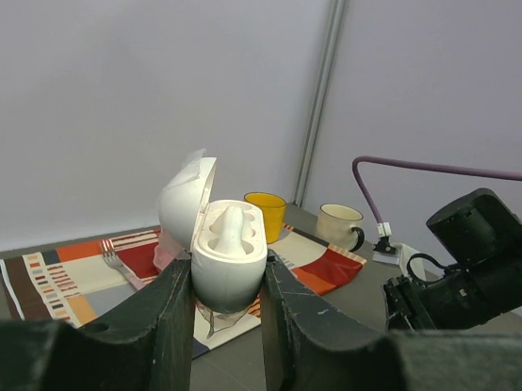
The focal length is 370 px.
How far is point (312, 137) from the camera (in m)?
1.02
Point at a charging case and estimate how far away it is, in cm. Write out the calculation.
Position in the image: (221, 233)
Edges: (184, 167), (253, 300)
Size in the image = sqrt((253 - 184)^2 + (300 - 167)^2) = 150 px
True size: about 5.1 cm
Depth = focal length * true size / size in the image = 370 * 5.1 / 150 = 12.6 cm
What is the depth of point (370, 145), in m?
0.89
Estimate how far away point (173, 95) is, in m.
0.74
